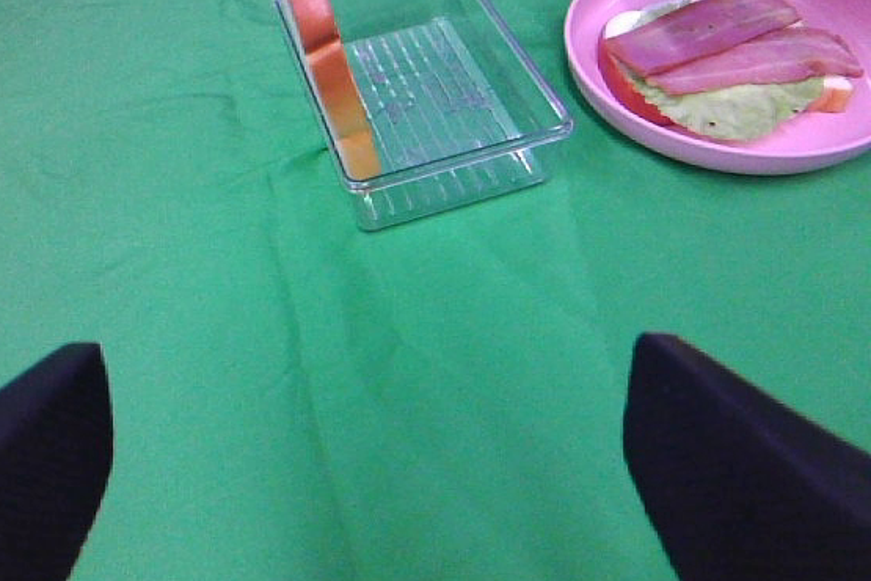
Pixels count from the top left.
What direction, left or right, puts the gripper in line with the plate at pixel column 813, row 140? right
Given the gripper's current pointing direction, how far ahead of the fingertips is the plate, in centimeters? 34.1 cm
